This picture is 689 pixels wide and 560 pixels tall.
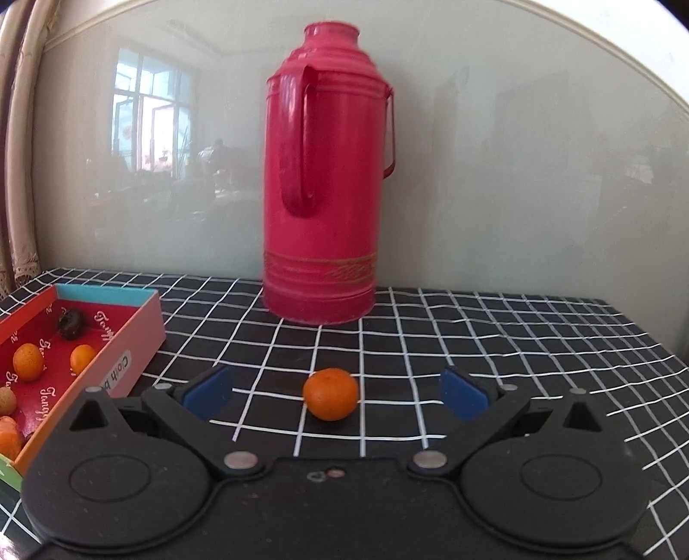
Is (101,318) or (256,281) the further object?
(256,281)

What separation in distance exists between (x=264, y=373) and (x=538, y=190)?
495mm

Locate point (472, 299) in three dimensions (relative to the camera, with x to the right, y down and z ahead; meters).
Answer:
(0.208, 0.010, 0.461)

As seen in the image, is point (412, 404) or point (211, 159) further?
point (211, 159)

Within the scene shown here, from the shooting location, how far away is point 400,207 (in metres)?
0.461

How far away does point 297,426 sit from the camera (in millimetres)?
225

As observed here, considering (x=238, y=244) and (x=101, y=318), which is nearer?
(x=101, y=318)

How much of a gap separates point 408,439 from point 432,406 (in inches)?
1.84

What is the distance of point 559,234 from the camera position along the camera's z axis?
461 millimetres

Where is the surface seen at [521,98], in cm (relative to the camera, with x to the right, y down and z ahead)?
(29.7, -31.2, 38.2)

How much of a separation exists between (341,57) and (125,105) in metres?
0.409

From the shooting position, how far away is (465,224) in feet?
1.527

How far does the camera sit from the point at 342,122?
0.947 feet

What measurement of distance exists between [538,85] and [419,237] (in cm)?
34.8

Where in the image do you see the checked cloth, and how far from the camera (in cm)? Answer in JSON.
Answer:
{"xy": [474, 336], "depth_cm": 35.9}

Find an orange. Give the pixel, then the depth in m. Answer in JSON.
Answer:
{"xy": [330, 393], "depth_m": 0.219}

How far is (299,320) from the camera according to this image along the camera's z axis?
1.220ft

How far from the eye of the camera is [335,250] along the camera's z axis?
1.137 ft

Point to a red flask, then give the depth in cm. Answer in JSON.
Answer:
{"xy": [327, 181], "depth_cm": 31.1}

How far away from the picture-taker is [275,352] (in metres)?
0.314
